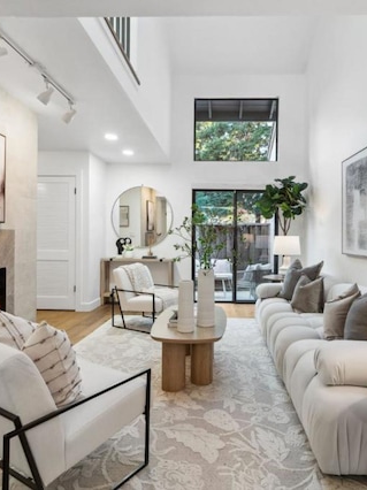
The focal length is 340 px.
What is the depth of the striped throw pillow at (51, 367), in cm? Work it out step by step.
Opposite edges: (35, 326), (77, 396)
Real size ≈ 34.7 cm
Size in pixels = √((77 − 35)² + (396 − 326)²) = 82 px
Depth = focal length × real size / size in pixels = 340 × 34.7 / 82 = 143.9 cm
